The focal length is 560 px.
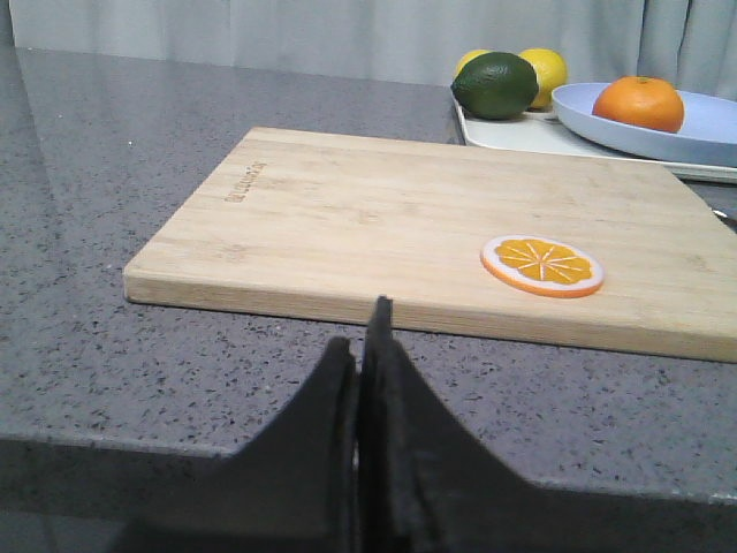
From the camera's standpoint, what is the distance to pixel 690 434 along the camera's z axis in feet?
0.687

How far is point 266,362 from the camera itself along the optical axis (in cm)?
22.8

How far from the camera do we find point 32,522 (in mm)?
199

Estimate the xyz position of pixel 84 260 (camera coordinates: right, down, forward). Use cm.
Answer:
(-14.4, 0.5, 28.7)

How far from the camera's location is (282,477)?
0.068 m

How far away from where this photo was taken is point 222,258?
0.268 meters

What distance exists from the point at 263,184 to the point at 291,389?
0.170 metres

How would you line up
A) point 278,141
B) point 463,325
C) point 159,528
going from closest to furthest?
point 159,528 → point 463,325 → point 278,141

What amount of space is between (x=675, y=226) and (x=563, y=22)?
0.463 m

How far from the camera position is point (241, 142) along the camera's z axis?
421 millimetres

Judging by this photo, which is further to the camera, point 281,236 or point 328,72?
point 328,72

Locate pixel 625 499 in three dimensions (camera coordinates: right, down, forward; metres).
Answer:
(0.084, 0.081, 0.186)

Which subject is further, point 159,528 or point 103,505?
point 103,505

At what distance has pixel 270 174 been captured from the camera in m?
0.368

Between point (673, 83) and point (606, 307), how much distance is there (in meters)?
0.609

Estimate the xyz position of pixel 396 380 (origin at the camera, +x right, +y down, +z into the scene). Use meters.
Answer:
(0.005, 0.022, 0.097)

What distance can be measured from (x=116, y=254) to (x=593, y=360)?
238 millimetres

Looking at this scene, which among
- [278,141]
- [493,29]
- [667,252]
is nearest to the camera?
[667,252]

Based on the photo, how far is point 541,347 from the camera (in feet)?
0.821

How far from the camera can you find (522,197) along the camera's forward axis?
36.4cm

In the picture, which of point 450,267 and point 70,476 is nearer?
point 70,476

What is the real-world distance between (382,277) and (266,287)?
0.054 meters

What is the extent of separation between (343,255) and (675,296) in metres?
0.158
